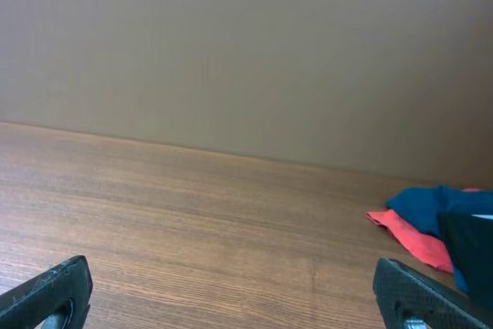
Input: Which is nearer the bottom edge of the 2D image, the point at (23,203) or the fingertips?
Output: The fingertips.
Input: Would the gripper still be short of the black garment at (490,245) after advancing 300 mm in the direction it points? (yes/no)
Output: No.
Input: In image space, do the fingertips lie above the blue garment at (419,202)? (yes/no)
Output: No.
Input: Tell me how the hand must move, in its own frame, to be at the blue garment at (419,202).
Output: Right 271 mm, down 168 mm and forward 312 mm.
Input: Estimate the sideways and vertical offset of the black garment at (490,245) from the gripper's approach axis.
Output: Right 296 mm and down 161 mm.
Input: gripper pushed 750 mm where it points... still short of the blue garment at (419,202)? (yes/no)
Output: No.
